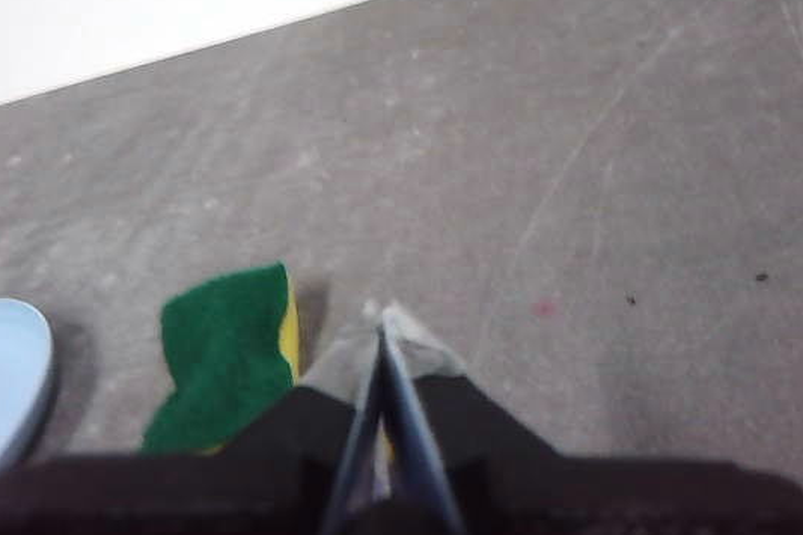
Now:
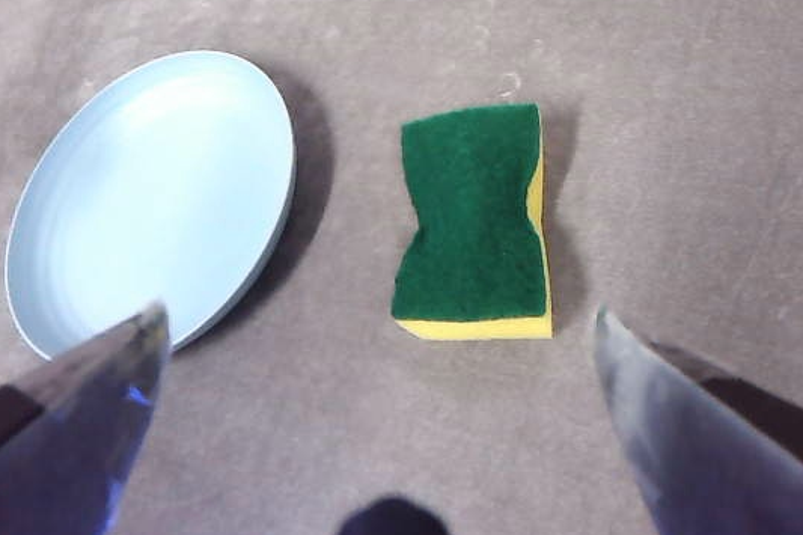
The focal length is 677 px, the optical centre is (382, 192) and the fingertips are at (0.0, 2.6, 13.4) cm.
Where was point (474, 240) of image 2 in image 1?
[225, 371]
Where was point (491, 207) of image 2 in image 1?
[243, 345]
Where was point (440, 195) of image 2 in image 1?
[194, 344]
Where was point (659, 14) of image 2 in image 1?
[384, 214]
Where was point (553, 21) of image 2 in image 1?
[305, 233]
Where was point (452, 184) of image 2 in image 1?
[206, 333]
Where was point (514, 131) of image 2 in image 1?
[264, 285]
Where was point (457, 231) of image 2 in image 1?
[209, 370]
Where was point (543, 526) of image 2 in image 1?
out of view
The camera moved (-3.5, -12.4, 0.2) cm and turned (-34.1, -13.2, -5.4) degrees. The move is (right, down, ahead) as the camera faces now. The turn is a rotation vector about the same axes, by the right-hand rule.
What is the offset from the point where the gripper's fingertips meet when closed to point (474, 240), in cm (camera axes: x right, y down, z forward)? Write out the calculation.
Match in image 1: (225, 371)
Lens distortion: small
Corrected for the turn = (225, 371) rotated by (34.1, 13.2, 5.4) degrees = (390, -54)
Parallax in y = -54 - 240 = -294 px
Pixels from centre = -54 - 192 = -246 px
Depth = (focal length * move down - pixels from centre * move ahead) / parallax = (677 * (-12.4) - (-246) * 0.2) / (-294) = (-8394.8 - (-49.2)) / (-294) = -8345.6 / (-294) = 28.4 cm
Right of the camera = (x - centre x) * depth / focal length = (474 - 382) * 28.4 / 677 = 3.9 cm
Down from the camera = (y - centre y) * depth / focal length = (240 - 192) * 28.4 / 677 = 2.0 cm
From the fingertips = (right, down, depth) - fingertips = (3.9, 2.0, 28.4) - (0.0, 2.6, 13.4) = (3.9, -0.6, 15.0) cm
Would closing now pinch that exact spot? no
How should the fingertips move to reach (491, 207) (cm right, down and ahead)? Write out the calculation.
Match in image 1: (243, 345)
Lens distortion: small
Corrected for the turn = (243, 345) rotated by (34.1, 13.2, 5.4) degrees = (408, -80)
Parallax in y = -80 - 207 = -287 px
Pixels from centre = -80 - 192 = -272 px
Depth = (focal length * move down - pixels from centre * move ahead) / parallax = (677 * (-12.4) - (-272) * 0.2) / (-287) = (-8394.8 - (-54.4)) / (-287) = -8340.4 / (-287) = 29.1 cm
Right of the camera = (x - centre x) * depth / focal length = (491 - 382) * 29.1 / 677 = 4.7 cm
Down from the camera = (y - centre y) * depth / focal length = (207 - 192) * 29.1 / 677 = 0.6 cm
From the fingertips = (right, down, depth) - fingertips = (4.7, 0.6, 29.1) - (0.0, 2.6, 13.4) = (4.7, -2.0, 15.7) cm
Would closing now pinch that exact spot? no
